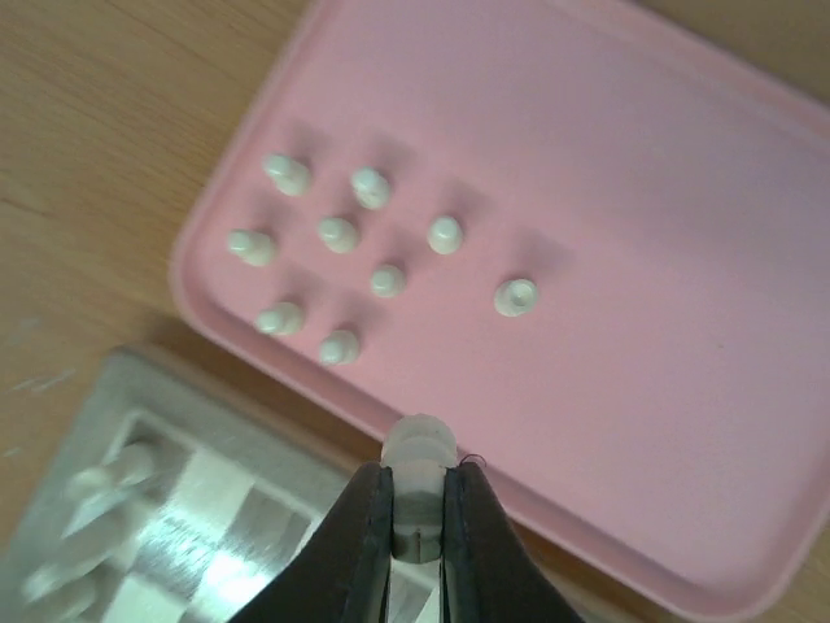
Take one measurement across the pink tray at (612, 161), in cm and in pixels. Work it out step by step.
Physical size ≈ 21.2 cm
Edge pixels: (463, 444), (695, 40)
Size in pixels = sqrt((695 - 463)^2 + (444 - 40)^2) = 466 px
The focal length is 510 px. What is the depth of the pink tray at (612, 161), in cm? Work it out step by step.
Distance from the camera = focal length * physical size / size in pixels = 510 * 21.2 / 466 = 23.2 cm
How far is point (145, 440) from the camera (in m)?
0.220
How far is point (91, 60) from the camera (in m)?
0.248
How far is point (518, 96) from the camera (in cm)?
23.4
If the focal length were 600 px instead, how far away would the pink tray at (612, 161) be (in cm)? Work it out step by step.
Distance from the camera = focal length * physical size / size in pixels = 600 * 21.2 / 466 = 27.3 cm
